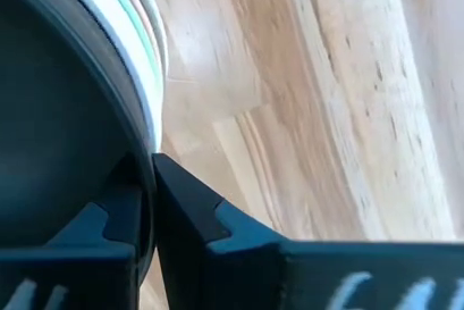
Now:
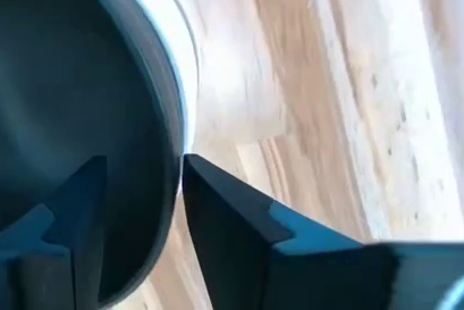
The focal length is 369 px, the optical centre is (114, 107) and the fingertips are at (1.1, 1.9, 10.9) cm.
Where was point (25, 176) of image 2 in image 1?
out of view
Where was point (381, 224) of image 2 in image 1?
[362, 185]
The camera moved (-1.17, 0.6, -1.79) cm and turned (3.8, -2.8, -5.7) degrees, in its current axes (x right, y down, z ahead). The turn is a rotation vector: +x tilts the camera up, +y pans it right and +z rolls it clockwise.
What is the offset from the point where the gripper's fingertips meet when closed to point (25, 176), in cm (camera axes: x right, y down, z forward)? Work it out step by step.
Match in image 1: out of view, so can't triangulate
Estimated depth ≈ 16.6 cm
Right of the camera = (x - centre x) × depth / focal length = (25 - 114) × 16.6 / 369 = -4.0 cm
Down from the camera = (y - centre y) × depth / focal length = (176 - 107) × 16.6 / 369 = 3.1 cm
From the fingertips = (right, down, depth) - fingertips = (-4.0, 3.1, 16.6) - (1.1, 1.9, 10.9) = (-5.1, 1.2, 5.7) cm
Between the fingers? no
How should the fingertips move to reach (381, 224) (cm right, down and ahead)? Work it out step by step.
Match in image 1: (362, 185)
Lens distortion: small
Without the rotation = (362, 185) rotated by (-3.8, 2.8, 5.7) degrees = (383, 241)
Parallax in y = 241 - 224 = 17 px
Pixels from centre = 241 - 107 = 134 px
Depth = (focal length × move down - pixels from centre × move ahead) / parallax = (369 × 0.6 - 134 × (-1.79)) / 17 = (221.4 - (-239.86)) / 17 = 461.26 / 17 = 27.1 cm
Right of the camera ≈ 19.9 cm
Down from the camera ≈ 8.7 cm
From the fingertips = (right, down, depth) - fingertips = (19.9, 8.7, 27.1) - (1.1, 1.9, 10.9) = (18.8, 6.8, 16.2) cm
Between the fingers? no
